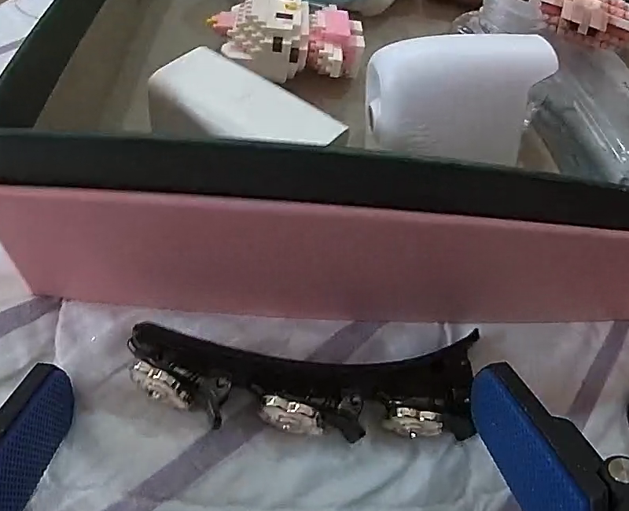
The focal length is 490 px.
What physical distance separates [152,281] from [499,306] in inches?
3.57

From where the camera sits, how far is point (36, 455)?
0.082 metres

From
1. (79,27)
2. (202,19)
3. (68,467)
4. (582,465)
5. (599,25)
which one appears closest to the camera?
(582,465)

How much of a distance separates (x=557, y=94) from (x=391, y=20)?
9.4 cm

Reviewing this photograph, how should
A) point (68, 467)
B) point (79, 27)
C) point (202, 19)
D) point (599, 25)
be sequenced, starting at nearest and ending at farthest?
point (68, 467), point (79, 27), point (599, 25), point (202, 19)

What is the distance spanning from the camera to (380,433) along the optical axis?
113mm

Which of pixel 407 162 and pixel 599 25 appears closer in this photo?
pixel 407 162

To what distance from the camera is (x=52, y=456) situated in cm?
8.9

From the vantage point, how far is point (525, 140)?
178 mm

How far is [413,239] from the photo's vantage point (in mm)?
98

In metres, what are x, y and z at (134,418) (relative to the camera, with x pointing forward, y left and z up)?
(0.104, 0.041, -0.039)

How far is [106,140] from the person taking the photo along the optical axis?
7.7 cm

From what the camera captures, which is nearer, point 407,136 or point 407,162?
point 407,162

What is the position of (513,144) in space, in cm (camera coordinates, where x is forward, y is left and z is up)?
(12.9, -5.8, 3.1)

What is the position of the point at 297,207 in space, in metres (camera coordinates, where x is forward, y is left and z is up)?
(0.090, 0.003, 0.009)

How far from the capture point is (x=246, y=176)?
85 mm

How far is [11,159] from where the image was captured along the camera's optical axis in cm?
7.8

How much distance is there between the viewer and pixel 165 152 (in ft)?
0.263

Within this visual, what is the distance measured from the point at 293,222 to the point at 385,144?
0.176 feet

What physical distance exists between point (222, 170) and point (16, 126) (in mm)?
51

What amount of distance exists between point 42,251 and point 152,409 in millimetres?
45

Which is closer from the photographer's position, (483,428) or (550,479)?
(550,479)

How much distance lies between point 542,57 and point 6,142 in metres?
0.136
